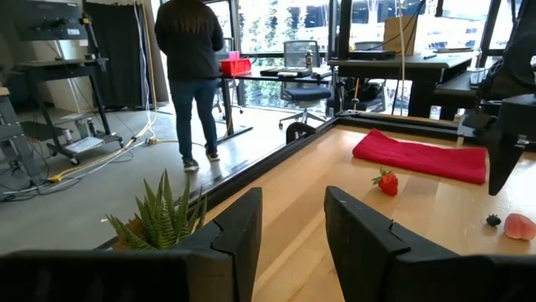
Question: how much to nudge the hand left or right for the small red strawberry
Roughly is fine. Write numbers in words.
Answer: Right seven inches

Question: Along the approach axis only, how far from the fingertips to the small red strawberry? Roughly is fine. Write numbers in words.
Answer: Twelve inches

